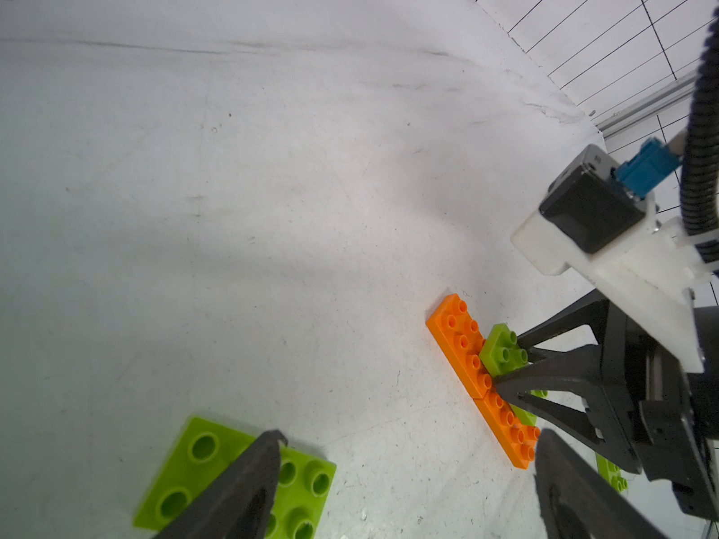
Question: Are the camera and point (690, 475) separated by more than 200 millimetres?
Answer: no

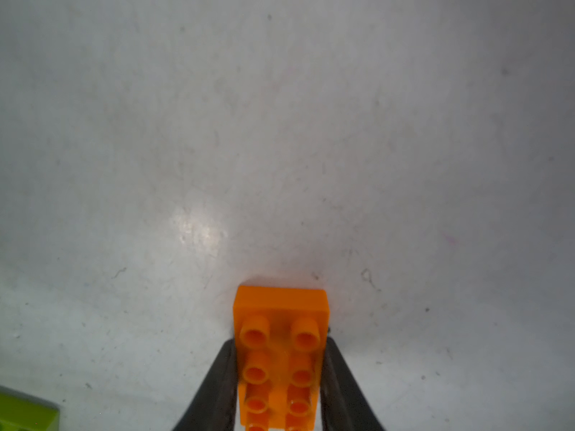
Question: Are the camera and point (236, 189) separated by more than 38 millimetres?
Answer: yes

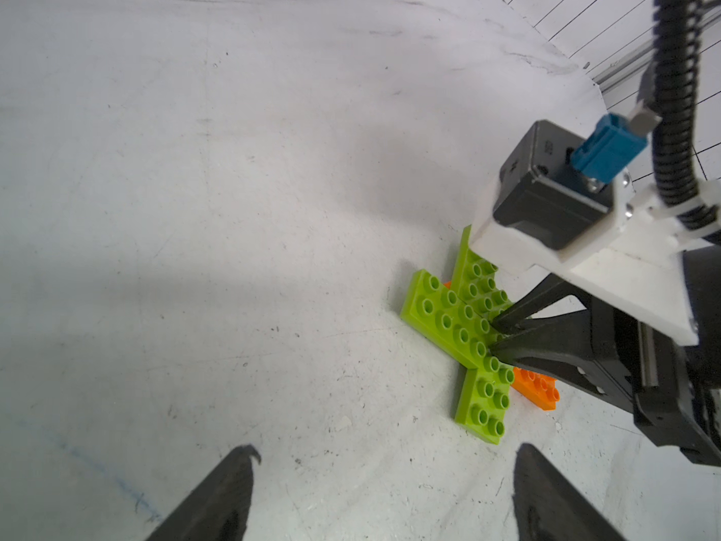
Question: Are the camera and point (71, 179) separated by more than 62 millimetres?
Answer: yes

